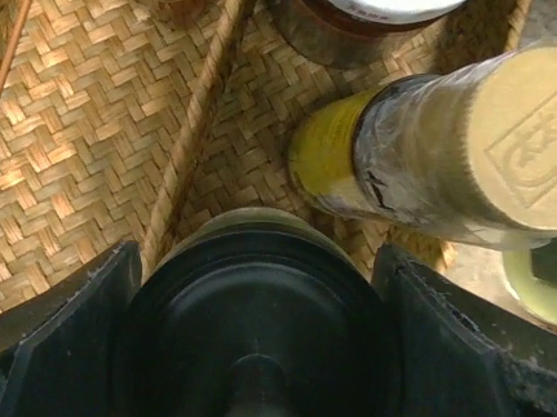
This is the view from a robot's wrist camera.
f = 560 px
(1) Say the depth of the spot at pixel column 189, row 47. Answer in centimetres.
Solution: Its depth is about 22.5 cm.
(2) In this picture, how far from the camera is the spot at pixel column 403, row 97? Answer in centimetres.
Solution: 11.5 cm, roughly.
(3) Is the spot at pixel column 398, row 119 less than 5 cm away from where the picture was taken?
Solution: No
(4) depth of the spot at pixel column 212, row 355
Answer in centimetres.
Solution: The depth is 10.9 cm.
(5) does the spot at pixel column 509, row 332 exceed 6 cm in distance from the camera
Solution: Yes
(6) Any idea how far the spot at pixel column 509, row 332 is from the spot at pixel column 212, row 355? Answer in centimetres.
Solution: Approximately 5.4 cm.
